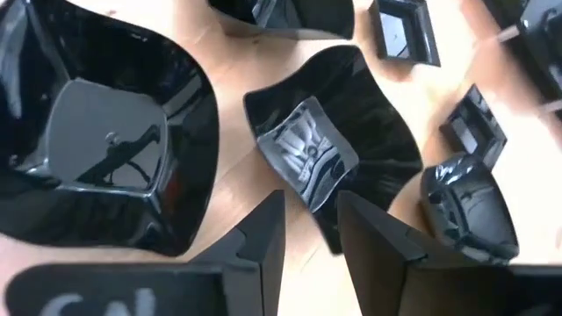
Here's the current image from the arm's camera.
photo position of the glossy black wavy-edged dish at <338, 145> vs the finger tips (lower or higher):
Higher
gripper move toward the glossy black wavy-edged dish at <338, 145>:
Right 2 cm; up 0 cm; forward 7 cm
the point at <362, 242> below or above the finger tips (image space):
Below
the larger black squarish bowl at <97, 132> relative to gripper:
Left 9 cm; up 2 cm; forward 2 cm
